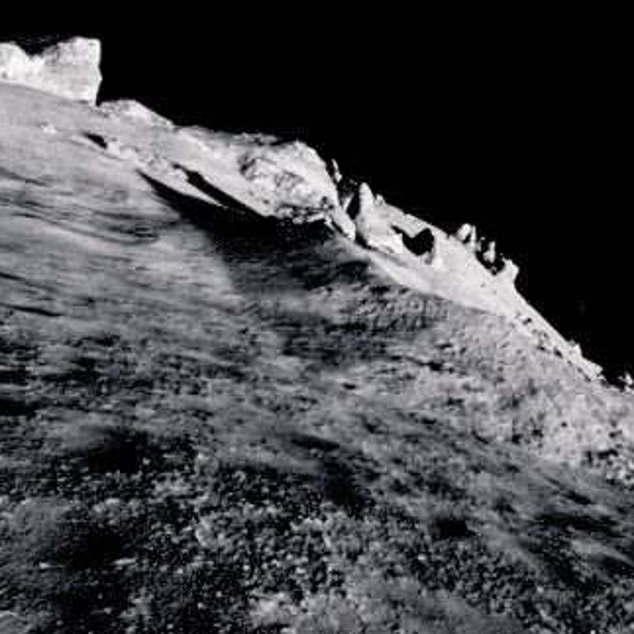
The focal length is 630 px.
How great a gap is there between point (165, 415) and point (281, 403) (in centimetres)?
309

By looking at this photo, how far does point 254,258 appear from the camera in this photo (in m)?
23.2

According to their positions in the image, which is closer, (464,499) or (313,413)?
(464,499)

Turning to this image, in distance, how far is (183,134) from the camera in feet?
164

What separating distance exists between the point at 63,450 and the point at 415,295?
19665 millimetres

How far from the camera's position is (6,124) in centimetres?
3086

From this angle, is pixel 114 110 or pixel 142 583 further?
pixel 114 110

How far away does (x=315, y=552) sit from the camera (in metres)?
3.88

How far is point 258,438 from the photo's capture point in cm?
636

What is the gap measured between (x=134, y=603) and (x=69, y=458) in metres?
1.60

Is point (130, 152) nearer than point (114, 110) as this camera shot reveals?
Yes

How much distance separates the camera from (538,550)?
633cm

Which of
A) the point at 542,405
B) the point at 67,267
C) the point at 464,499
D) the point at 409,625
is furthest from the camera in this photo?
the point at 542,405

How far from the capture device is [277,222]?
3104cm

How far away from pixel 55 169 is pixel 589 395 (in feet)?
77.1

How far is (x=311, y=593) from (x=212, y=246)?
21.5m

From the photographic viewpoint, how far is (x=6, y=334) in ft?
21.1

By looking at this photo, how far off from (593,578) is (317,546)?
11.3ft

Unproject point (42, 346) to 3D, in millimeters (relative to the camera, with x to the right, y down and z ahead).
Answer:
(-3011, 330, 6551)

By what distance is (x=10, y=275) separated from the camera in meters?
9.70

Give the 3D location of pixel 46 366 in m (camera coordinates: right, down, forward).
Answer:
(-2.70, 0.49, 5.95)

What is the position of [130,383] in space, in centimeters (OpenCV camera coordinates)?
(-202, 73, 653)

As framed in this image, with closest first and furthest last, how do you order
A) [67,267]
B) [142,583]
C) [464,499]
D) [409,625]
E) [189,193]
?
1. [142,583]
2. [409,625]
3. [464,499]
4. [67,267]
5. [189,193]
